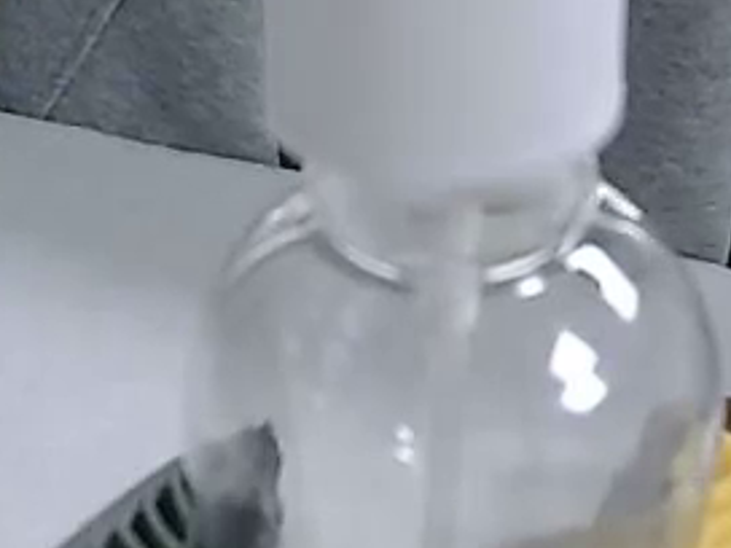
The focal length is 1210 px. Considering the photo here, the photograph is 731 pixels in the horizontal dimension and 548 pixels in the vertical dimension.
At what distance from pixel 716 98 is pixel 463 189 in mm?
402

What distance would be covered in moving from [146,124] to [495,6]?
1.390 ft

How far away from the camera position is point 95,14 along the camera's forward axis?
0.46m

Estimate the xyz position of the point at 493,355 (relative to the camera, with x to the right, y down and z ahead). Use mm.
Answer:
(9, 6, 85)

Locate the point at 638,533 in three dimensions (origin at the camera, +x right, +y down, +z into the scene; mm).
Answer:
(20, 19, 89)

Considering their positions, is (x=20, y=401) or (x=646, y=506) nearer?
(x=646, y=506)

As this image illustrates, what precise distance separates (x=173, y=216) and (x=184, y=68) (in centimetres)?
5.7

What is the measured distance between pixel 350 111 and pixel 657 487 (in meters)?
0.04

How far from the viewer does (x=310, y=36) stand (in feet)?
0.24

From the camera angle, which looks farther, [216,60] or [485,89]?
[216,60]

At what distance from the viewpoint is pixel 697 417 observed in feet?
0.31

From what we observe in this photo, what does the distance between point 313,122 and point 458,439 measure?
0.081 feet

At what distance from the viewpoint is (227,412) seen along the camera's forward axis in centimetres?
9.7

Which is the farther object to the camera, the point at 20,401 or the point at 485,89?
the point at 20,401

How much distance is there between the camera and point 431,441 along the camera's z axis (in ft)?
0.28

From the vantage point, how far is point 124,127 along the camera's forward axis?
1.586 feet

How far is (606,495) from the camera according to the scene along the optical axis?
8.7 centimetres

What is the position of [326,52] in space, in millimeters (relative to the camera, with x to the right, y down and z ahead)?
(-2, -14, 74)

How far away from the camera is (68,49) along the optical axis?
465 millimetres

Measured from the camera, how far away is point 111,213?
0.45 m
